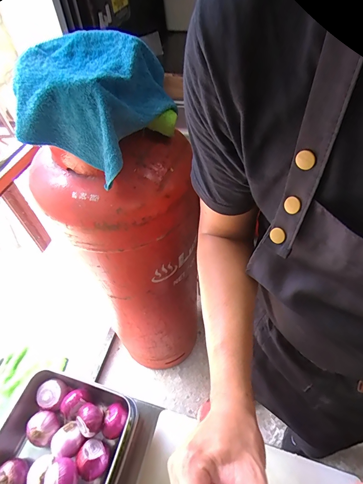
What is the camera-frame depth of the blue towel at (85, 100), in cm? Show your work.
Edges: (15, 109), (176, 109)
Actual span across the view ≈ 28.1 cm
Apparent span = 176 − 15 = 161 px
Focal length ≈ 280 px
Distance from the camera = focal length × actual span ÷ apparent span = 280 × 28.1 ÷ 161 = 48.9 cm
